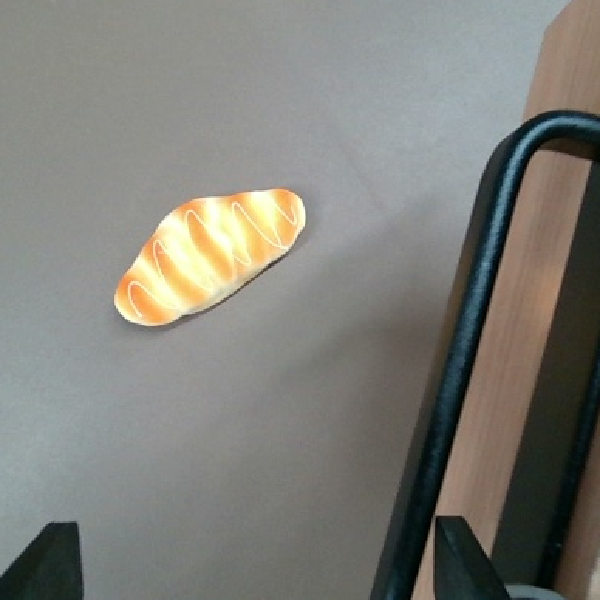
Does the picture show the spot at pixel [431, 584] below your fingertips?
Yes.

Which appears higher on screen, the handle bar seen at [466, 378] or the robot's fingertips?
The handle bar seen at [466, 378].

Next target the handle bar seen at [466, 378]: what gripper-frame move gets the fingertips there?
Right: 51 millimeters; up: 40 millimeters; back: 18 millimeters.

